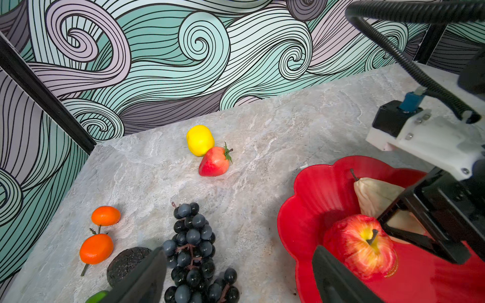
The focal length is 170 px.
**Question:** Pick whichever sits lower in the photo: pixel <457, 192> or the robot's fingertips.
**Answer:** In the photo, the robot's fingertips appear lower than pixel <457, 192>.

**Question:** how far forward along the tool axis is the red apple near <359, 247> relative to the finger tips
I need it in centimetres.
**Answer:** Roughly 6.4 cm.

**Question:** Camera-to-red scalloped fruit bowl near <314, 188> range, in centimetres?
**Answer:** Close to 28.2 cm.

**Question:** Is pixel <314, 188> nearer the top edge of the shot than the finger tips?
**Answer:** Yes.

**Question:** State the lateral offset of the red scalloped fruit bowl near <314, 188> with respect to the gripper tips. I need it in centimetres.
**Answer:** Roughly 12.5 cm to the right.

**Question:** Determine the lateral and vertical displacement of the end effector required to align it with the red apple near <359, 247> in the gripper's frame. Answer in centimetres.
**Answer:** Go 13.5 cm to the right and 8.5 cm down.

